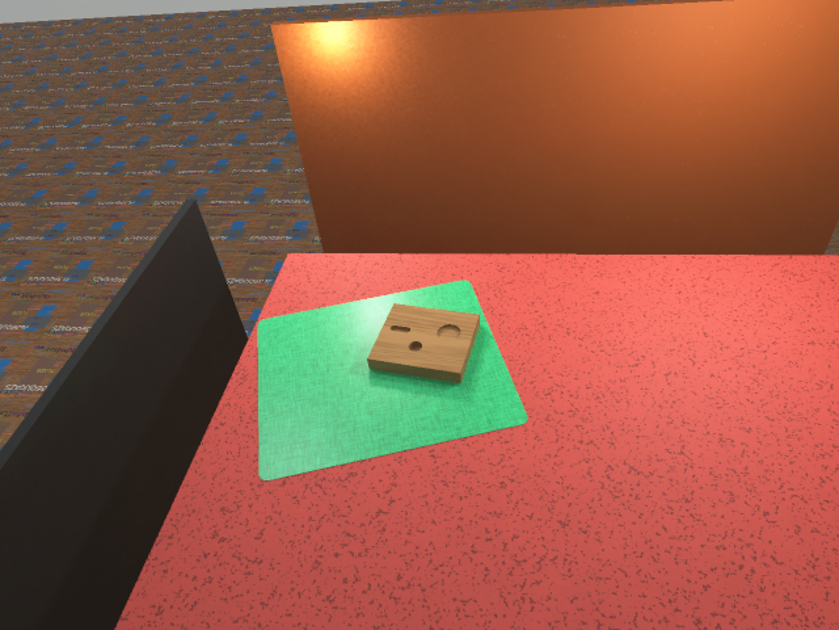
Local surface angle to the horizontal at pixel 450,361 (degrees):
0
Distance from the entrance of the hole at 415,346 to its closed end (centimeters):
1
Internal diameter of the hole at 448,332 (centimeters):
4
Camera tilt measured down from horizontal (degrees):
42
